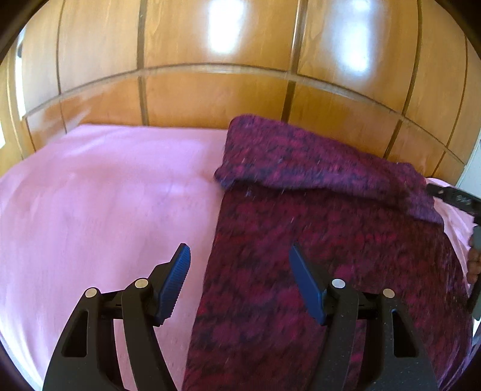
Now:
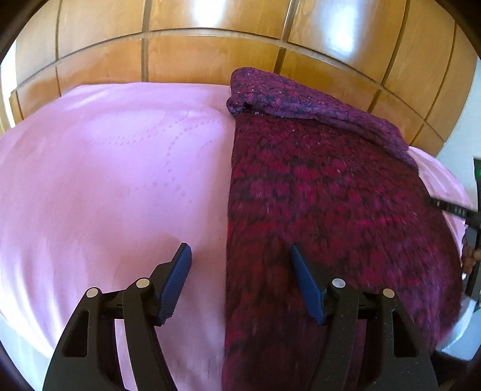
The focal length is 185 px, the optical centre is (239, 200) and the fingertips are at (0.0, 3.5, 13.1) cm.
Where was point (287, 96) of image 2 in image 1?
[289, 163]
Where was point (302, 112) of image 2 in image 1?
[308, 185]
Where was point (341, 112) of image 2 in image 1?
[359, 179]
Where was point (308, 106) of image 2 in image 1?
[316, 178]
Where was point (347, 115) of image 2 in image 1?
[366, 181]
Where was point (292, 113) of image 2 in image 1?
[296, 188]
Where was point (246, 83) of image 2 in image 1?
[240, 144]
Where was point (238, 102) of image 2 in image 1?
[227, 177]
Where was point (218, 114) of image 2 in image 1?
[205, 190]
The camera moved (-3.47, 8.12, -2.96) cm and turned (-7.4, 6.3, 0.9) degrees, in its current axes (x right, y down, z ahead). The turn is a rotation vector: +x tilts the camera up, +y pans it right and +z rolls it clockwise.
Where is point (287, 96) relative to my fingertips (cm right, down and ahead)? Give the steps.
Match in image 1: (289, 163)
Lens distortion: too large to triangulate
Depth by eye: about 22.5 cm
Right of the camera: about 6.8 cm
Down from the camera: about -14.8 cm
From the fingertips = (right, down, depth) - fingertips = (6.8, -14.8, 22.5) - (0.0, 3.5, 13.1) = (6.8, -18.3, 9.4) cm
Between the fingers? no
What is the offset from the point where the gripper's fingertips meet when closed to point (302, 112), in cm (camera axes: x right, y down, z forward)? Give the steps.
Match in image 1: (308, 185)
Lens distortion: too large to triangulate
Depth by eye: about 22.9 cm
Right of the camera: about 9.0 cm
Down from the camera: about -12.5 cm
From the fingertips = (right, down, depth) - fingertips = (9.0, -12.5, 22.9) - (0.0, 3.5, 13.1) = (9.0, -16.0, 9.8) cm
Between the fingers? no
